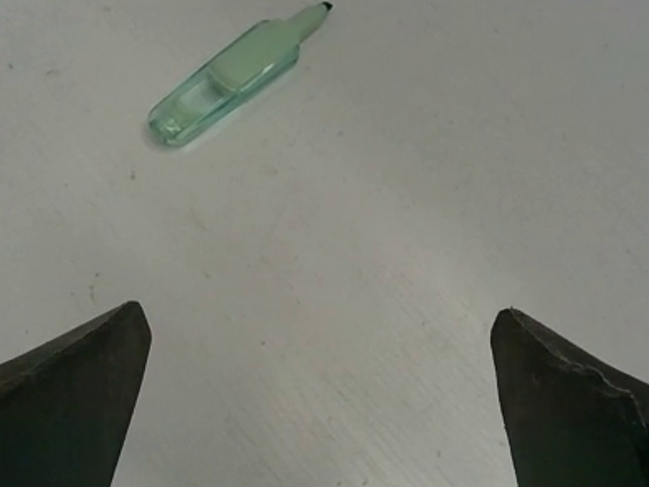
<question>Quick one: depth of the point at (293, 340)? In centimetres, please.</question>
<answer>Roughly 27.8 centimetres from the viewpoint.</answer>
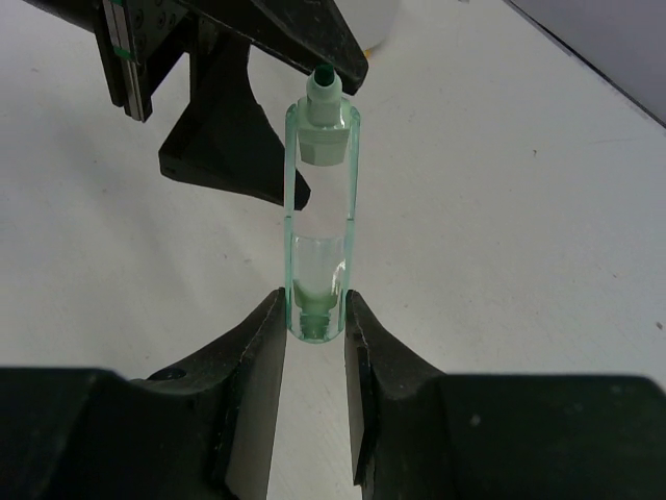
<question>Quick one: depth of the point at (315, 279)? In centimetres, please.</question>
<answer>Roughly 14.4 centimetres from the viewpoint.</answer>
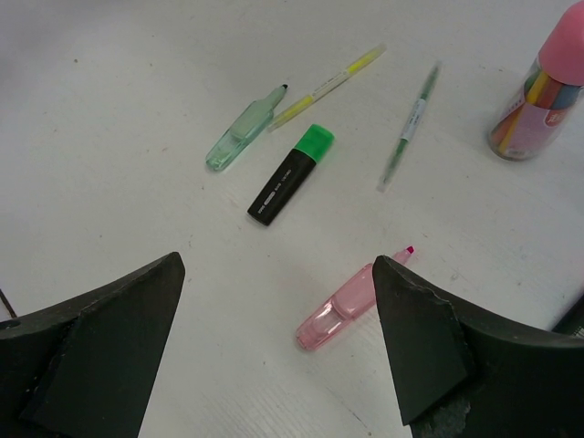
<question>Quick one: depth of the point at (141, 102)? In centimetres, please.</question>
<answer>Roughly 39.8 centimetres from the viewpoint.</answer>
